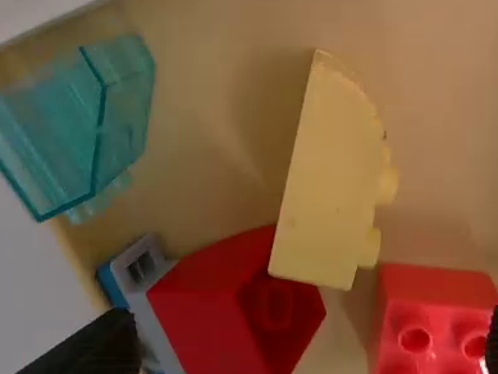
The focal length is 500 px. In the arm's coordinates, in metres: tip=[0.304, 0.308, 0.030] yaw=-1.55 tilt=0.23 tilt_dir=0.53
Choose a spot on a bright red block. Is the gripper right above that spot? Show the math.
Bright red block: at (240, 325)
Going straight down, the gripper lands at: (324, 278)
Error right in the picture ≈ -0.021 m
Error up in the picture ≈ -0.017 m
Picture right, in the arm's axes = (cos(yaw), sin(yaw)) = (cos(-1.55), sin(-1.55)) = (0.021, -1.000)
Picture up, in the arm's axes = (-sin(yaw), cos(yaw)) = (1.000, 0.021)
Move = error right * picture right + error up * picture up = -0.021 * (0.021, -1.000) + (-0.017) * (1.000, 0.021) = (-0.017, 0.021) m
Target = tip + move = (0.304, 0.308) + (-0.017, 0.021) = (0.287, 0.329) m
Distance to move = sqrt((-0.017)^2 + 0.021^2) = 0.027 m
Lined up (within 0.02 m)? 0.027 >= 0.02, so no
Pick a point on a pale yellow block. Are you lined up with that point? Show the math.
Pale yellow block: at (342, 172)
Going straight down, the gripper lands at: (324, 278)
Error right in the picture ≈ 0.005 m
Error up in the picture ≈ 0.025 m
Picture right, in the arm's axes = (cos(yaw), sin(yaw)) = (cos(-1.55), sin(-1.55)) = (0.021, -1.000)
Picture up, in the arm's axes = (-sin(yaw), cos(yaw)) = (1.000, 0.021)
Move = error right * picture right + error up * picture up = 0.005 * (0.021, -1.000) + 0.025 * (1.000, 0.021) = (0.025, -0.004) m
Target = tip + move = (0.304, 0.308) + (0.025, -0.004) = (0.329, 0.304) m
Distance to move = sqrt(0.025^2 + (-0.004)^2) = 0.025 m
Lined up (within 0.02 m)? 0.025 >= 0.02, so no
